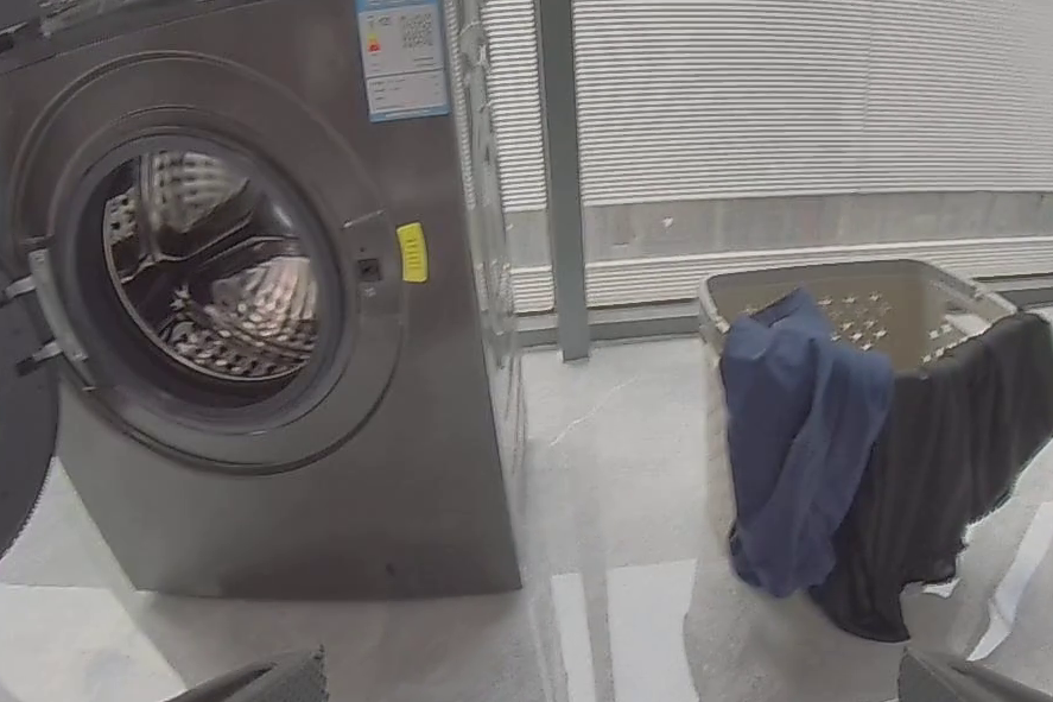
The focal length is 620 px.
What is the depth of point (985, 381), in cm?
62.9
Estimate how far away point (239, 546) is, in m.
0.710
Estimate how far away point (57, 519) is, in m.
0.896
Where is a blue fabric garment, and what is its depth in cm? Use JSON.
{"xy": [804, 400], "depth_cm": 58.0}
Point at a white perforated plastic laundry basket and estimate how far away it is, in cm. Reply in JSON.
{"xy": [907, 311], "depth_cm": 87.1}
